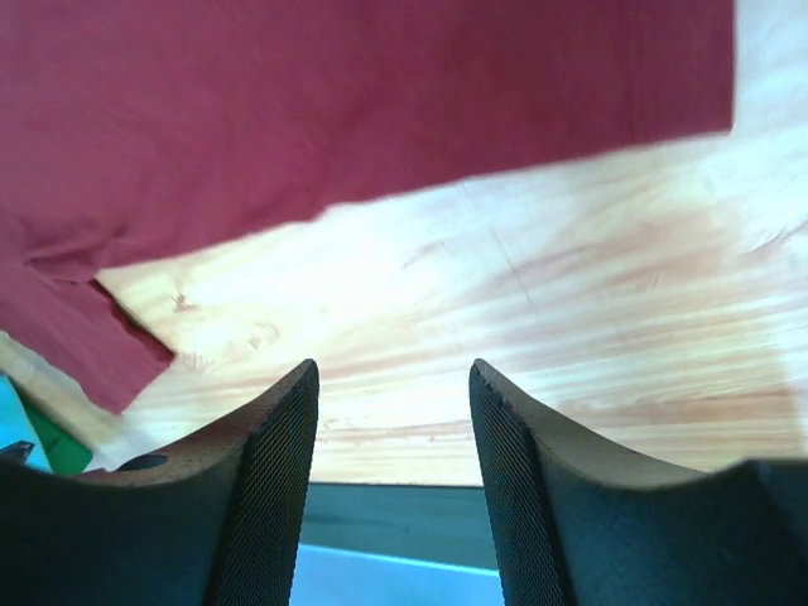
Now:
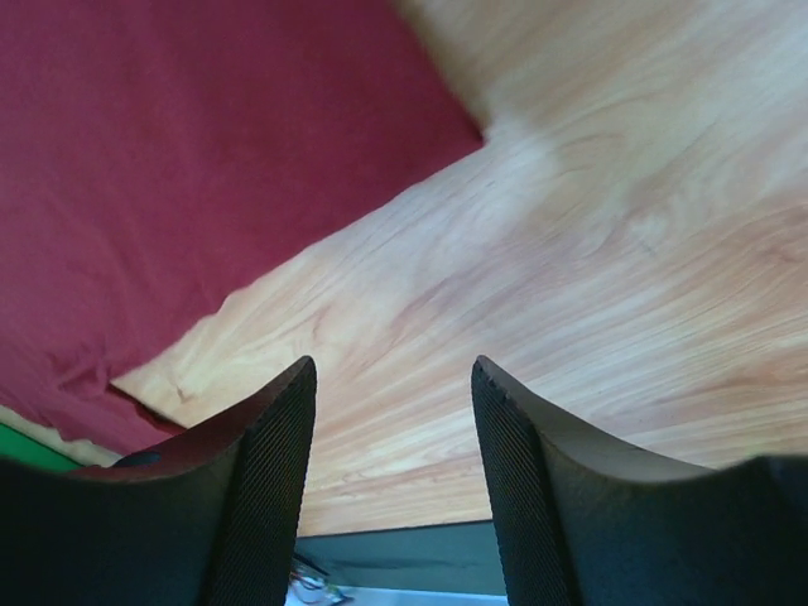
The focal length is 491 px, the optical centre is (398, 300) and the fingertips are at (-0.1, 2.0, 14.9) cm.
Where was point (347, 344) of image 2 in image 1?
[433, 286]
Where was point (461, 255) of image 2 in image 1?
[617, 227]
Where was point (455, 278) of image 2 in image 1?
[596, 247]
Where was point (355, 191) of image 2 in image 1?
[568, 135]
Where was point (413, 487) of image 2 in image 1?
[401, 444]
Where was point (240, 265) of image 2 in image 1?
[372, 177]
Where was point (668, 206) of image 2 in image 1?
out of view
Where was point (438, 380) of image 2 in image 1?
[507, 341]
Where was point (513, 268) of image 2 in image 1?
[658, 250]
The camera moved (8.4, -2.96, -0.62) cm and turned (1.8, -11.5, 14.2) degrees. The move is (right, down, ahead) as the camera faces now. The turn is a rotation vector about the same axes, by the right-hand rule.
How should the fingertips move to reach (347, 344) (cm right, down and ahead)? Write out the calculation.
Match in image 1: (433, 286)
Lens distortion: small
Corrected for the turn = (433, 286) rotated by (-1.8, 11.5, -14.2) degrees = (531, 280)
Parallax in x = 531 - 347 = 184 px
Pixels from centre = 531 - 398 = 133 px
Depth = (focal length × move right - pixels from centre × move ahead) / parallax = (491 × 8.4 - 133 × (-0.62)) / 184 = (4124.4 - (-82.46)) / 184 = 4206.86 / 184 = 22.9 cm
Right of the camera = (x - centre x) × depth / focal length = (347 - 398) × 22.9 / 491 = -2.4 cm
Down from the camera = (y - centre y) × depth / focal length = (344 - 300) × 22.9 / 491 = 2.1 cm
Offset = (right, down, depth) - fingertips = (-2.4, 2.1, 22.9) - (-0.1, 2.0, 14.9) = (-2.3, 0.1, 8.0) cm
Between the fingers? no
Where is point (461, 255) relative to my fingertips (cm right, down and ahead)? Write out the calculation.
Match in image 1: (617, 227)
Lens distortion: small
Corrected for the turn = (617, 227) rotated by (-1.8, 11.5, -14.2) degrees = (719, 165)
Parallax in x = 719 - 461 = 258 px
Pixels from centre = 719 - 398 = 321 px
Depth = (focal length × move right - pixels from centre × move ahead) / parallax = (491 × 8.4 - 321 × (-0.62)) / 258 = (4124.4 - (-199.02)) / 258 = 4323.42 / 258 = 16.8 cm
Right of the camera = (x - centre x) × depth / focal length = (461 - 398) × 16.8 / 491 = 2.2 cm
Down from the camera = (y - centre y) × depth / focal length = (255 - 300) × 16.8 / 491 = -1.5 cm
Offset = (right, down, depth) - fingertips = (2.2, -1.5, 16.8) - (-0.1, 2.0, 14.9) = (2.3, -3.5, 1.9) cm
Between the fingers? no
